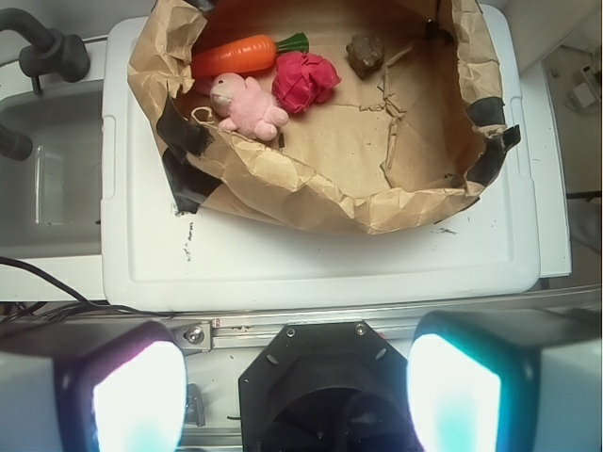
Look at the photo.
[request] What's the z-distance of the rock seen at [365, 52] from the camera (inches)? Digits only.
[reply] 10.9
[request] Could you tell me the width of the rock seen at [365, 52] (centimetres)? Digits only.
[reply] 3.5
